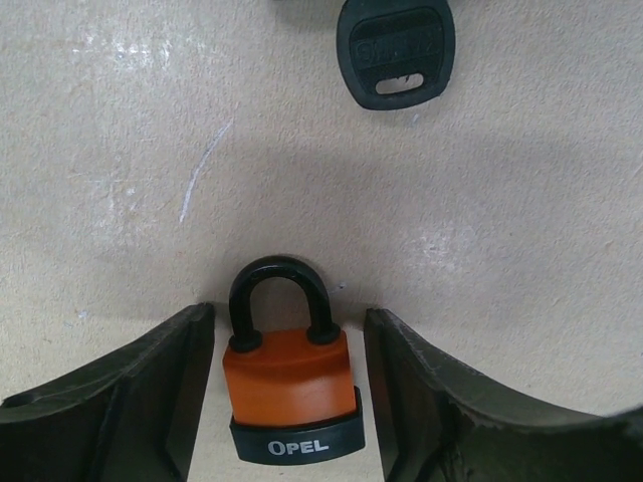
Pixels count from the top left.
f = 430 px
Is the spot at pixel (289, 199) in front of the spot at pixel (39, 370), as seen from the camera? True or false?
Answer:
True
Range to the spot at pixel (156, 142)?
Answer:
4.9 inches, roughly.
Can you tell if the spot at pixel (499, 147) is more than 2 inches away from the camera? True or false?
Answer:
True
